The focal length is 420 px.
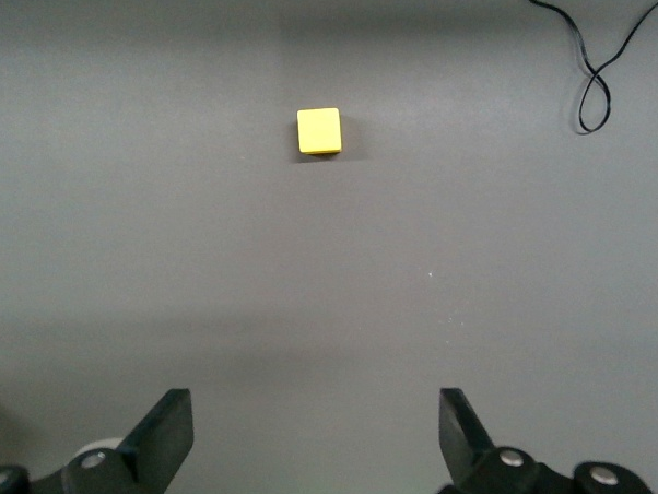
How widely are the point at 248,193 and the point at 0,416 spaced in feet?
1.690

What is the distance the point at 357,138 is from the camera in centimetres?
55.6

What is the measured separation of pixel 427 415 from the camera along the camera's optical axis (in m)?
0.610

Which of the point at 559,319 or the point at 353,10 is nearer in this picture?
the point at 353,10

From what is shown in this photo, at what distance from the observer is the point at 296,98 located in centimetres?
55.2

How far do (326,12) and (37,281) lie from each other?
54.3 centimetres

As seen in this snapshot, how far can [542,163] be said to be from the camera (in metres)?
0.551

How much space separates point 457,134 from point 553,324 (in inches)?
11.61

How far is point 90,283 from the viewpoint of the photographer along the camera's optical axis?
23.72 inches

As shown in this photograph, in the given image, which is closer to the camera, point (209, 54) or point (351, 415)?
point (209, 54)

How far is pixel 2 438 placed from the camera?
2.116ft

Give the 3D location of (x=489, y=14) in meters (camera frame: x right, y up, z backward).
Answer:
(0.200, 0.291, -0.527)

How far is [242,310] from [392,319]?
21.3 centimetres

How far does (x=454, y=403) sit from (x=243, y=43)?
53.7cm

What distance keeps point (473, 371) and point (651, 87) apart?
1.430 feet

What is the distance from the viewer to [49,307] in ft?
2.003

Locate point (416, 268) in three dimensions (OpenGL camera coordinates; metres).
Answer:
(0.121, -0.029, -0.579)

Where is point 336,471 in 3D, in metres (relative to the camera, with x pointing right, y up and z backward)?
(0.011, -0.340, -0.630)

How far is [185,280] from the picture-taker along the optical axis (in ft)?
1.954

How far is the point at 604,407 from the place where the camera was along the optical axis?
59.6 cm
